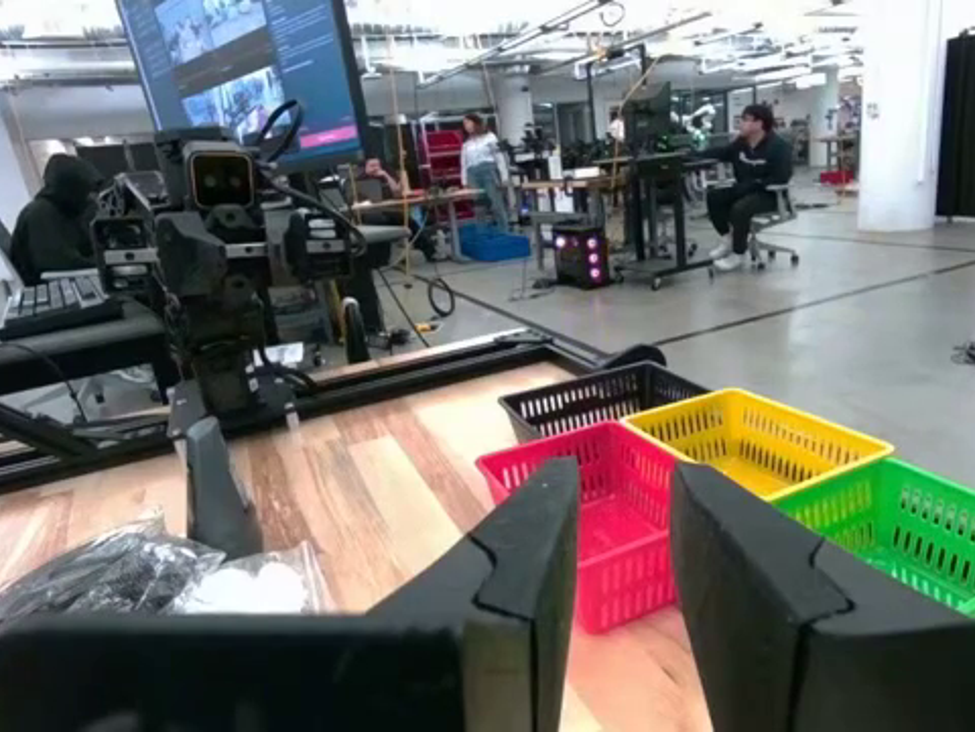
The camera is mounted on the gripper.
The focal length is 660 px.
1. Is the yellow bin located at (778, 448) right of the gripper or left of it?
right
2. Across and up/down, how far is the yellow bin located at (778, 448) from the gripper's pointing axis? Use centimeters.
right 14.8 and down 17.1
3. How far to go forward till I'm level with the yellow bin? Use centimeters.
34.0
